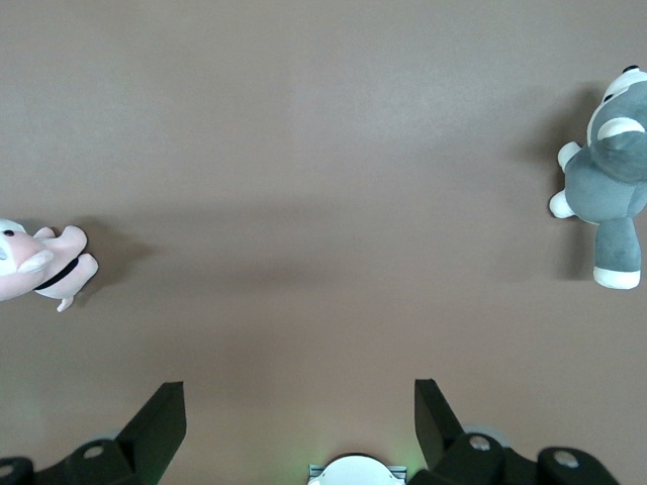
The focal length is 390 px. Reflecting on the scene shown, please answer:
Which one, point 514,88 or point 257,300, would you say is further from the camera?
point 257,300

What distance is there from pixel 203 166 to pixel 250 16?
229 mm

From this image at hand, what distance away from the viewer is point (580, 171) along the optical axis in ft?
1.716

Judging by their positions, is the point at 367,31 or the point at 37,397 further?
the point at 37,397

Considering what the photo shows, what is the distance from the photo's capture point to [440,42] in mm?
552

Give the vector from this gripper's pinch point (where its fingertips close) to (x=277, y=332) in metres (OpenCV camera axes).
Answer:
(-0.073, 0.094, 0.514)

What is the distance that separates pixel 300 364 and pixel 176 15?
0.586 m

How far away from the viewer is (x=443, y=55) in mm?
556

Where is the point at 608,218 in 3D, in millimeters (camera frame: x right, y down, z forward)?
(379, -34, 520)

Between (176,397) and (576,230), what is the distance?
0.643 meters

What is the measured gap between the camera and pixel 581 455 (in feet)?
0.313

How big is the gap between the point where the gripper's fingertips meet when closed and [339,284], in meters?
0.487

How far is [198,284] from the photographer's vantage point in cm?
66.6

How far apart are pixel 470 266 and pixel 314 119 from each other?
13.24 inches

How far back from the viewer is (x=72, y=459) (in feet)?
0.332

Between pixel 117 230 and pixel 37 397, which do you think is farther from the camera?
pixel 37 397

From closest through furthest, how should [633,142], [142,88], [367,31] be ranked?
[633,142], [367,31], [142,88]

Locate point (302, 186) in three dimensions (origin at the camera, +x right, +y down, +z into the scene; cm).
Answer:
(-3.6, -9.0, 61.4)

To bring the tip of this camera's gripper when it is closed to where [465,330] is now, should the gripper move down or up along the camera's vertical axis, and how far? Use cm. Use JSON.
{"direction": "down", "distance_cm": 8.6}

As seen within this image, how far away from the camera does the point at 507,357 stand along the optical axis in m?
0.660

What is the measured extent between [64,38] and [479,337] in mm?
806

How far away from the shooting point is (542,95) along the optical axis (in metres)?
0.559

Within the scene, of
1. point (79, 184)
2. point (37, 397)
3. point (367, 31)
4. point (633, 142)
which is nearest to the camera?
point (633, 142)

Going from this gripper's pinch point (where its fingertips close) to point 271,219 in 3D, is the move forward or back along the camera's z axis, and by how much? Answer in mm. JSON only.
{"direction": "forward", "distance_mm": 467}

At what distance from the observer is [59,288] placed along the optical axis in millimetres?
618

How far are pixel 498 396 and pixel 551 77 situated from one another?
52.1cm

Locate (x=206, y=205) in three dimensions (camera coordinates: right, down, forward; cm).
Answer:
(-19.3, -6.2, 63.2)
